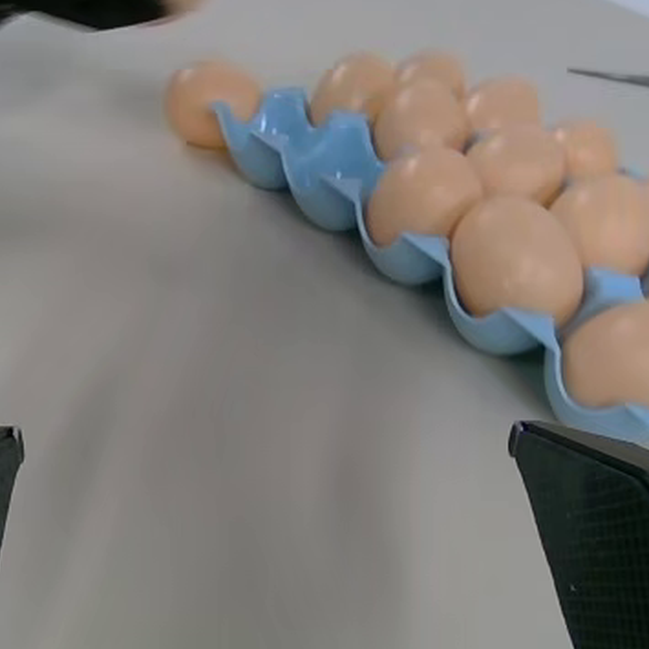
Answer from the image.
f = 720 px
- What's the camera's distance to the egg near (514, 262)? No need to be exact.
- 25 centimetres
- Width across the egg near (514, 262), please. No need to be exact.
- 4 centimetres
